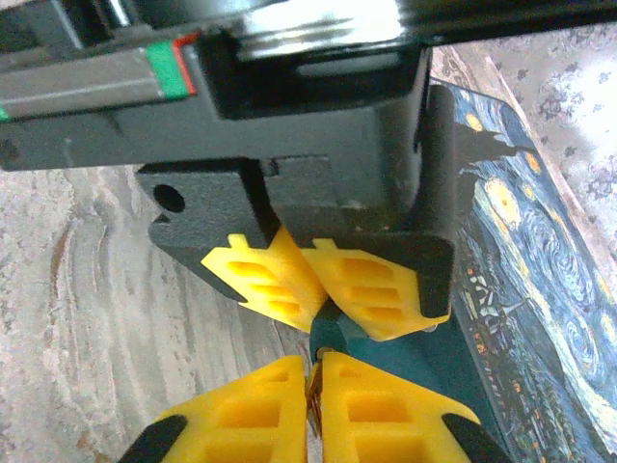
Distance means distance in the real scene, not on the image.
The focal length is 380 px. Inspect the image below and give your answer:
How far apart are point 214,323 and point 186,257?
0.072 meters

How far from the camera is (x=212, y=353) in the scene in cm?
13.8

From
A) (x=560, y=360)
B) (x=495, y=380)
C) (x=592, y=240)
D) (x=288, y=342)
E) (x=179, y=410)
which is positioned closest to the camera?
(x=179, y=410)

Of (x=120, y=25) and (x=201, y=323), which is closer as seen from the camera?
(x=120, y=25)

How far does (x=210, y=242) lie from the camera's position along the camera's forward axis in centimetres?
7.2

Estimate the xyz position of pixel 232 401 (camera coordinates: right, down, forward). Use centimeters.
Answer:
(-1.5, 3.2, 7.1)

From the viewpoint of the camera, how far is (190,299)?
0.142m

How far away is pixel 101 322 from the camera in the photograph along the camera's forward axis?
0.122 metres

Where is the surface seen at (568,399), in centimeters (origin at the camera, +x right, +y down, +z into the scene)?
(8.5, 5.5, 12.3)

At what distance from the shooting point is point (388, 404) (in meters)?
0.072

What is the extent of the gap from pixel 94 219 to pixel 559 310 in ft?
0.581

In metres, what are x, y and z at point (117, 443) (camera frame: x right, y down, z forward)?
(-0.058, 0.064, 0.112)

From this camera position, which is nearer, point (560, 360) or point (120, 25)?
point (120, 25)

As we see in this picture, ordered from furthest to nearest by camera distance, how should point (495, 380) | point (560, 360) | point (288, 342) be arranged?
point (288, 342) > point (560, 360) > point (495, 380)

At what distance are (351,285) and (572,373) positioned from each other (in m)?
0.109

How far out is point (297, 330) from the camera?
162 mm

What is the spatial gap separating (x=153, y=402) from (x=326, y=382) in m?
0.075

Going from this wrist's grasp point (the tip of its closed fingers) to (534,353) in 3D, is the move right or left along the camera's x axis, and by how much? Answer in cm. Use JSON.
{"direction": "right", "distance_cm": 7.3}

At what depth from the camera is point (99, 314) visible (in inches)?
4.83

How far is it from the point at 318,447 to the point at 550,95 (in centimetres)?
50.7

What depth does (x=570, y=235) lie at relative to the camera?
0.180 meters

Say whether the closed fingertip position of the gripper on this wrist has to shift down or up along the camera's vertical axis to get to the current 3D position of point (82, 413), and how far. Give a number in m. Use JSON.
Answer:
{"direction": "down", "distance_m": 0.018}

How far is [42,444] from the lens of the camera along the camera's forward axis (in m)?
0.103

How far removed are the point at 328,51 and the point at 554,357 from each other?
13.4 centimetres

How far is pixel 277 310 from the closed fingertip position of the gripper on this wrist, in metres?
0.019

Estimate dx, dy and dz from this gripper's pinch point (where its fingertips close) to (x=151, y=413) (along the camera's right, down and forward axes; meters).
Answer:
(-0.052, 0.023, 0.027)

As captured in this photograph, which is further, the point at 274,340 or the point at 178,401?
the point at 274,340
